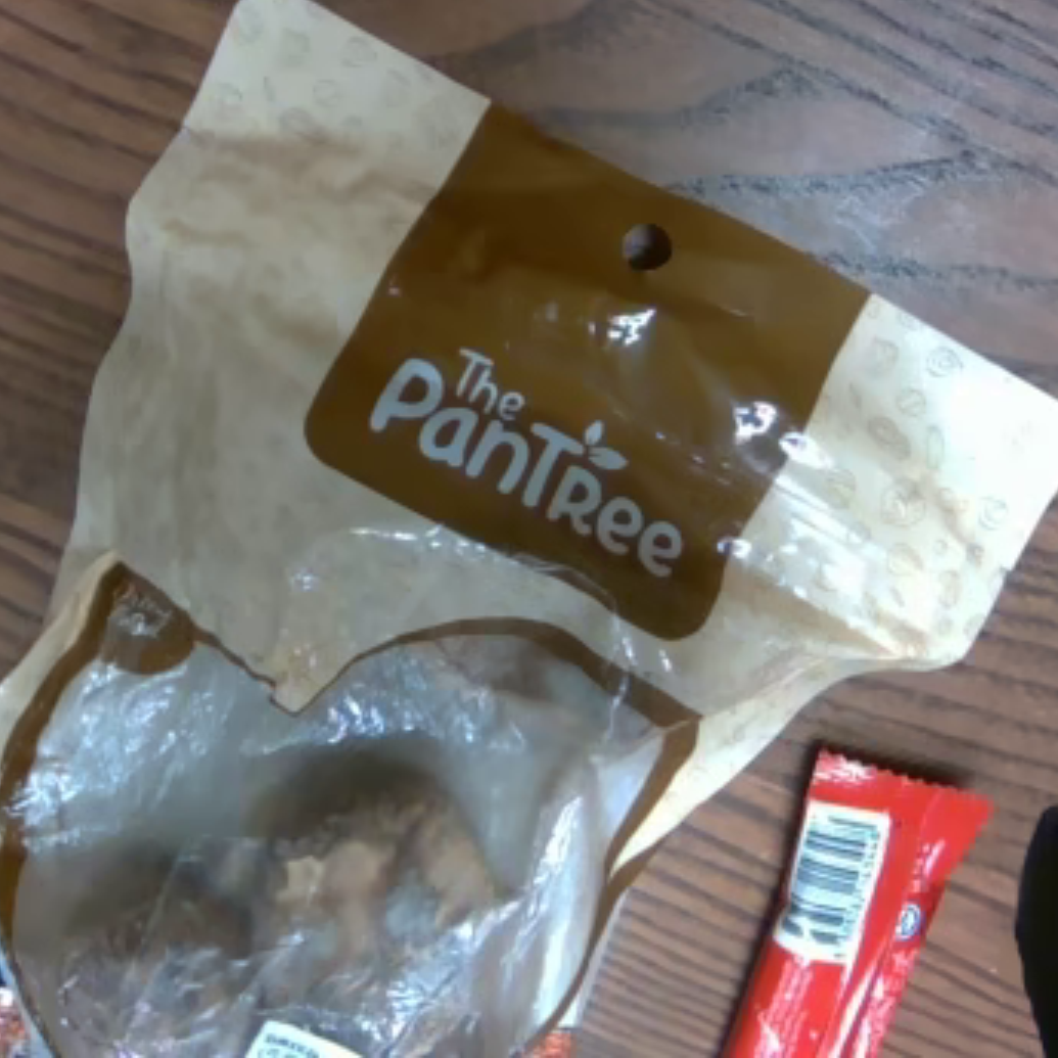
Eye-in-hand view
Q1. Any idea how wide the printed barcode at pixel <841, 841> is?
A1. Approximately 15 mm.

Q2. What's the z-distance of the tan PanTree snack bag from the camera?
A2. About 154 mm.

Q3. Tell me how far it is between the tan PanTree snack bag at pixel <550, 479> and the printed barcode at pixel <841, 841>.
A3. Straight line: 96 mm.

